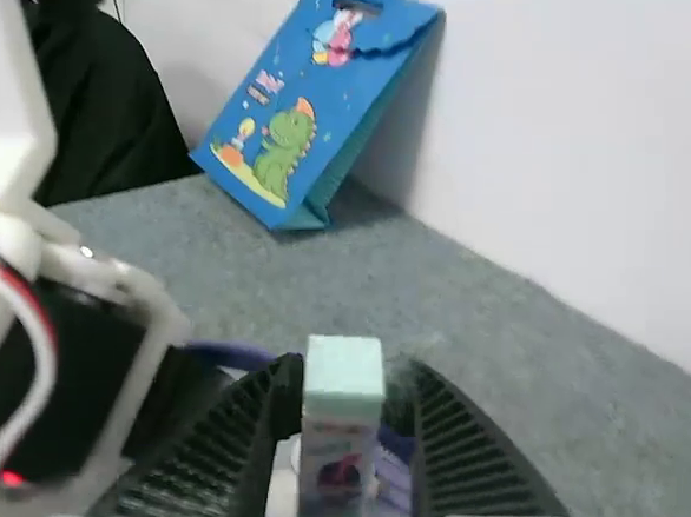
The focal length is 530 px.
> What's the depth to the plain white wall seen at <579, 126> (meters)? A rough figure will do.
0.44 m
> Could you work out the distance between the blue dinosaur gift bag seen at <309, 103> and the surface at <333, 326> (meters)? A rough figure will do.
0.25 m
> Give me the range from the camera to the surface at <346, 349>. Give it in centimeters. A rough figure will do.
13 cm
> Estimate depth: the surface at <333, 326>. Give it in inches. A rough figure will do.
17 in
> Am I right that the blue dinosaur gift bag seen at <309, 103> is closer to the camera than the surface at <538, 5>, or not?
no
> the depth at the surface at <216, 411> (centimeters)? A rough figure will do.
10 cm
